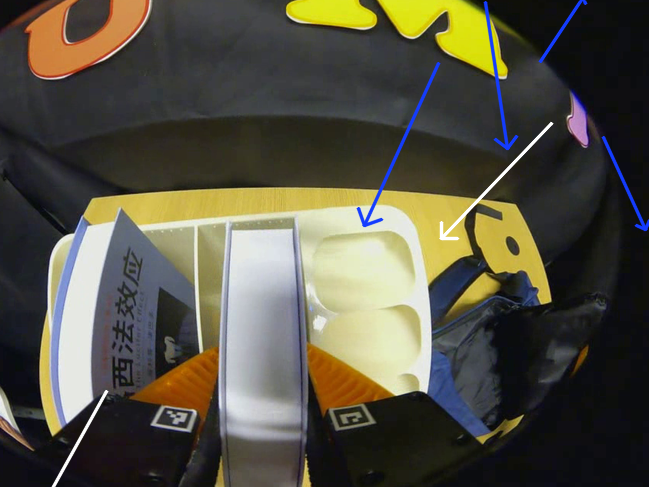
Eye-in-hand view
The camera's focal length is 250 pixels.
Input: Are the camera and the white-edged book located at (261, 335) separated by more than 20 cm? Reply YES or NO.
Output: NO.
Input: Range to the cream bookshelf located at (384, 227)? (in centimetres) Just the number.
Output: 19.7
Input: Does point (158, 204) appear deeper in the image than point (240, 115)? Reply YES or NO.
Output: YES.
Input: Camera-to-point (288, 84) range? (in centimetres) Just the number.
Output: 26.3
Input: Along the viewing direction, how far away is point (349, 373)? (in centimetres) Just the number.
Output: 10.4
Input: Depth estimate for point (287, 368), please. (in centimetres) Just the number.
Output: 10.2
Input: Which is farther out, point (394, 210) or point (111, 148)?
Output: point (111, 148)
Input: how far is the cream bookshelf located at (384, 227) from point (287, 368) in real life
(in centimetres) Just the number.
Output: 14.2
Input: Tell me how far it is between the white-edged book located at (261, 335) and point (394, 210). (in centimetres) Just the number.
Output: 15.4
